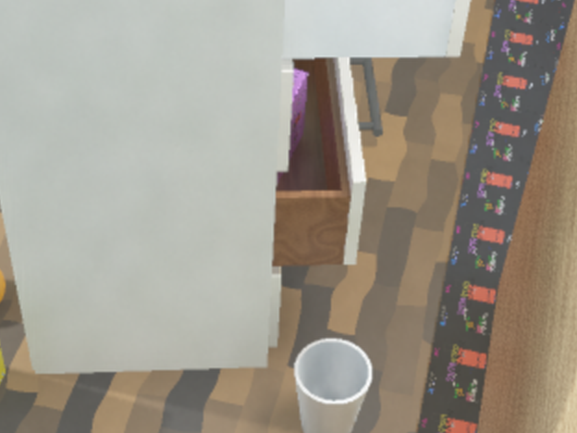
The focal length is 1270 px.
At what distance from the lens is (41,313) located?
4.144 feet

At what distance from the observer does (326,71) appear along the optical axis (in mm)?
1308

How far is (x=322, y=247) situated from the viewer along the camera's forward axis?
4.069ft

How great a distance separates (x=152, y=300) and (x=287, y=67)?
0.32 m

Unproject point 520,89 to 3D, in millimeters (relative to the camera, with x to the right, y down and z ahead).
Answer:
(539, -294, 2931)

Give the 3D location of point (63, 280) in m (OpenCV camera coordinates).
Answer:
(-0.215, 0.061, 1.225)

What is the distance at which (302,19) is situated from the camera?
40.08 inches

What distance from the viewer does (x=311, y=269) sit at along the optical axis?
1.45m

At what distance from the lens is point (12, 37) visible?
991 mm

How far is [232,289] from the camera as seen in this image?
1.25 m

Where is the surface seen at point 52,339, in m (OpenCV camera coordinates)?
(-0.239, 0.124, 1.297)

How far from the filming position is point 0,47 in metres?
1.00

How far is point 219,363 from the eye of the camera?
4.426 ft
